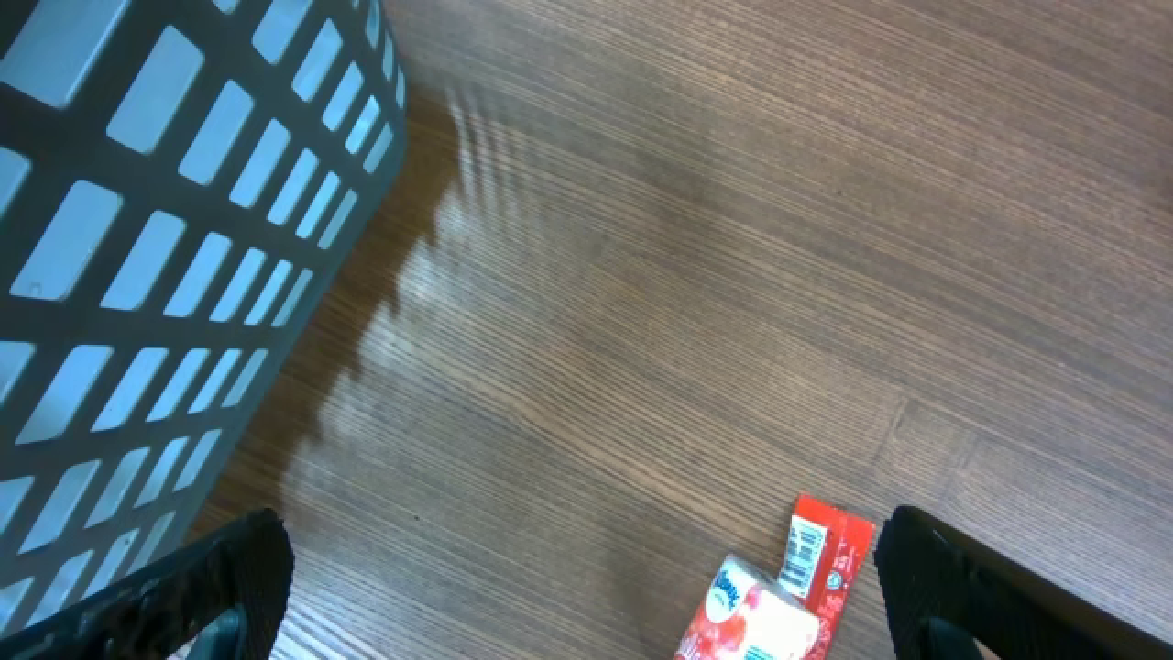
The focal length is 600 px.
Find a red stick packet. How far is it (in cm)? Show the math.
Location: (829, 543)
Opposite edges: (782, 567), (847, 593)
Size in the image = √((847 − 782)² + (593 − 567)²) = 70 px
True size ≈ 3.0 cm
Distance = focal length × true size ÷ size in the image = 600 × 3.0 ÷ 70 = 25.7 cm
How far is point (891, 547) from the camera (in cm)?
9.2
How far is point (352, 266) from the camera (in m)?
0.29
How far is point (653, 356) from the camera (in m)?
0.28
